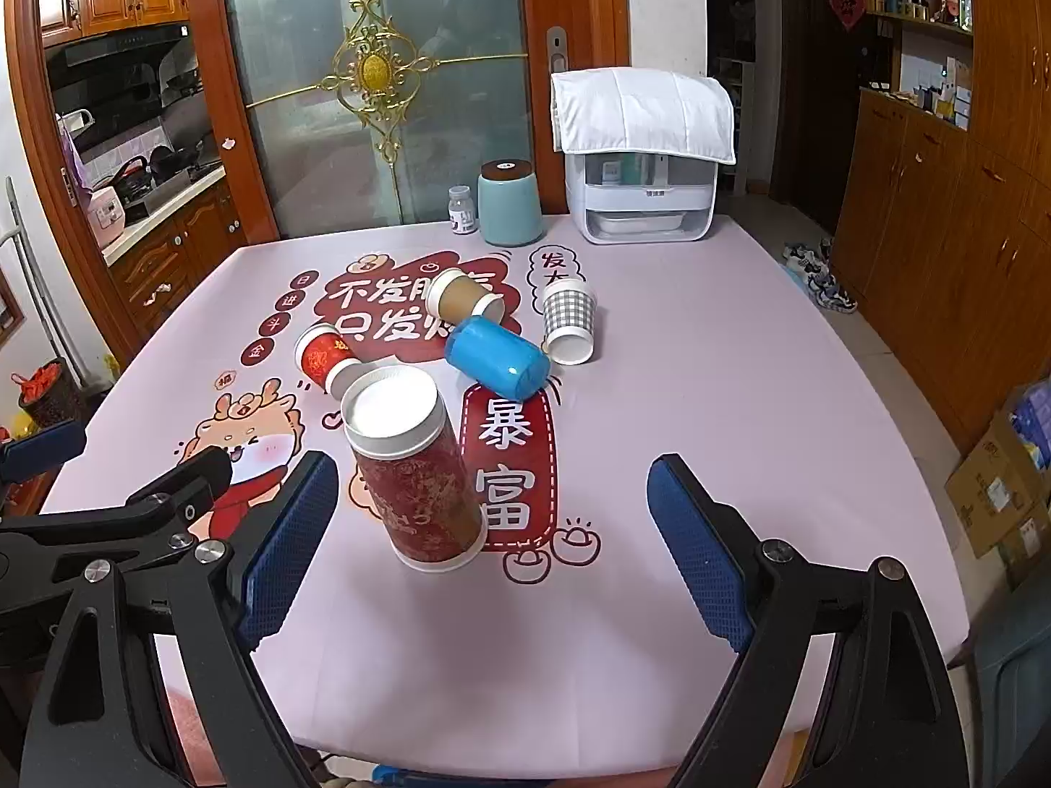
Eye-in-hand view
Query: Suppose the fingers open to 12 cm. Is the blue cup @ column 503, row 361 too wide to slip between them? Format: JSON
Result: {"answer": false}
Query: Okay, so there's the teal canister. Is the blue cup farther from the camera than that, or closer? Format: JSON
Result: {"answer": "closer"}
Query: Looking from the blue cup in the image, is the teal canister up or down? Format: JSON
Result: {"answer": "up"}
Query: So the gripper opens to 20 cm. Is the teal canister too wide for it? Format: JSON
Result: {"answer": false}
